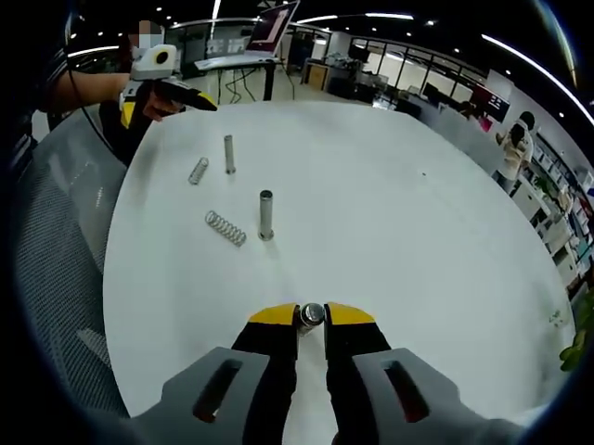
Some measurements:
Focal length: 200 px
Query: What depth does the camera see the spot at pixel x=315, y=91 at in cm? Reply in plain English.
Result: The estimated depth of the spot at pixel x=315, y=91 from the camera is 393.1 cm.
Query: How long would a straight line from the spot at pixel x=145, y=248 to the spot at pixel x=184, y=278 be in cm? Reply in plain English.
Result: Straight-line distance, the spot at pixel x=145, y=248 to the spot at pixel x=184, y=278: 6.9 cm.
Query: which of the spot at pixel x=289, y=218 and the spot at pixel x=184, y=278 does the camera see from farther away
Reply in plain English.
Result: Comparing the spot at pixel x=289, y=218 with the spot at pixel x=184, y=278, the object at greater depth is the spot at pixel x=289, y=218.
